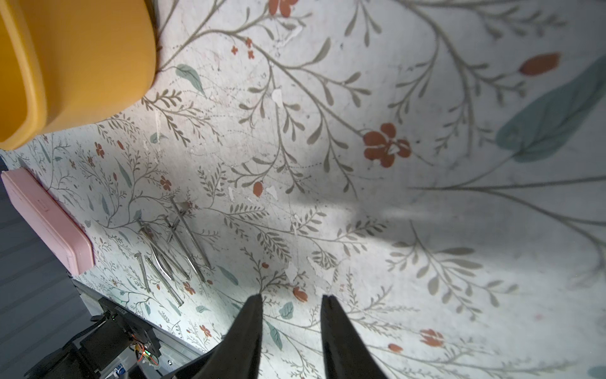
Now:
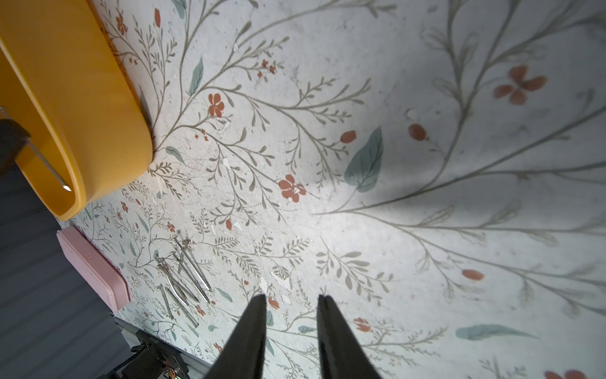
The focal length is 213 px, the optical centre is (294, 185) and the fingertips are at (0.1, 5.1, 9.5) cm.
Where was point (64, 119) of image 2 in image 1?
out of view
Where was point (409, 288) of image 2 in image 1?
[538, 306]
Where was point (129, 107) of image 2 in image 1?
out of view
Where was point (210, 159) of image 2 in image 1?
[250, 90]
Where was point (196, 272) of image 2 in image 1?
[193, 244]
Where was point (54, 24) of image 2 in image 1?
out of view
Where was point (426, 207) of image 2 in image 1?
out of view
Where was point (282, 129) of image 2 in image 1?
[405, 44]
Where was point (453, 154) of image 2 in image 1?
out of view
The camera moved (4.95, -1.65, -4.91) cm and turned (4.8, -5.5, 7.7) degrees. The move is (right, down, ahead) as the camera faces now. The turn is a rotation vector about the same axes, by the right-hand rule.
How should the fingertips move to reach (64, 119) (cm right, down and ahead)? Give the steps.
In image 1: out of view, so can't triangulate
Estimated depth ≈ 14.6 cm
Right of the camera ≈ -15.9 cm
Down from the camera ≈ -4.2 cm
From the fingertips = (right, down, depth) − fingertips = (-15.9, -4.2, 14.6) − (0.1, 5.1, 9.5) = (-16.0, -9.3, 5.1) cm
Would closing now pinch that exact spot? no
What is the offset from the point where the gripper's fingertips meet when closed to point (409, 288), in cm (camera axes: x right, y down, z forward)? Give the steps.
In image 1: (538, 306)
Lens distortion: small
With the camera's turn undone = (538, 306) rotated by (-4.8, 5.5, -7.7) degrees = (626, 307)
Parallax in x = 626 − 409 = 217 px
Pixels from centre = 626 − 294 = 332 px
Depth = (focal length × move right − pixels from centre × move ahead) ÷ parallax = (213 × 4.95 − 332 × (-4.91)) ÷ 217 = (1054.35 − (-1630.12)) ÷ 217 = 2684.47 ÷ 217 = 12.4 cm
Right of the camera ≈ 6.7 cm
Down from the camera ≈ 5.6 cm
From the fingertips = (right, down, depth) − fingertips = (6.7, 5.6, 12.4) − (0.1, 5.1, 9.5) = (6.6, 0.5, 2.9) cm
Would closing now pinch that exact spot? no
